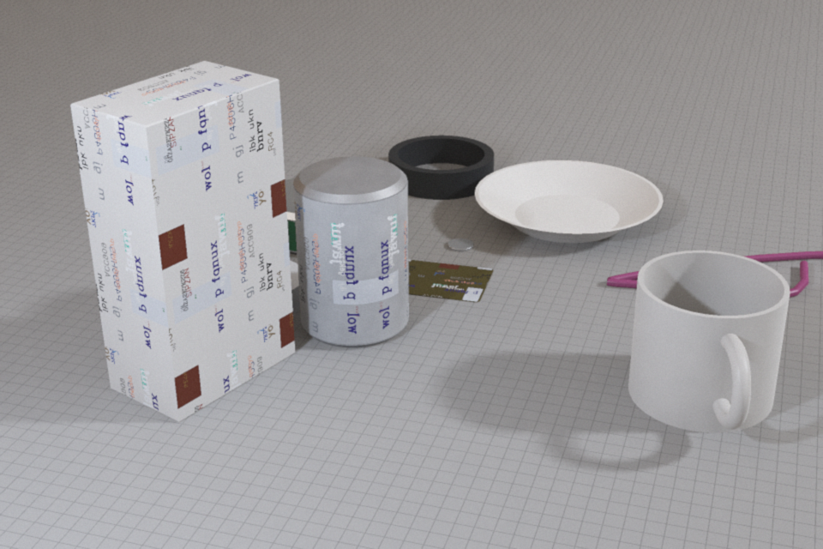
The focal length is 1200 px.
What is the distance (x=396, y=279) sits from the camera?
787mm

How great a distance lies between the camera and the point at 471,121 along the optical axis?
119.4 centimetres

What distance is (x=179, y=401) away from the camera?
2.348ft

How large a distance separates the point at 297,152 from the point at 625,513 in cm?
58.2

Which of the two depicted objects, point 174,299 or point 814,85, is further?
point 814,85

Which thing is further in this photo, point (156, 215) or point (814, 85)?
point (814, 85)

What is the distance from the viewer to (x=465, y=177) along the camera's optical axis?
3.329 feet

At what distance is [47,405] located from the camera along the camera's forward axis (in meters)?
0.739

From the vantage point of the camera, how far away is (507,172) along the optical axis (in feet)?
3.341

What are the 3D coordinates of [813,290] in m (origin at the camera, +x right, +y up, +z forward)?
(0.290, -0.011, 0.867)

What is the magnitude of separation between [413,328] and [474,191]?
0.237 meters

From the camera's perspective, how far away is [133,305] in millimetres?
705

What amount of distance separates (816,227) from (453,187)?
296 millimetres

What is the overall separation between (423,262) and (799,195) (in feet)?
1.131

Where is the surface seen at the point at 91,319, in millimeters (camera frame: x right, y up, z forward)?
(-223, -31, 836)

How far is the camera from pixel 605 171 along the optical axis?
102.1cm

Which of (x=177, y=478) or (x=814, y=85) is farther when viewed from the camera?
(x=814, y=85)

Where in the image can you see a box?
[188,232]
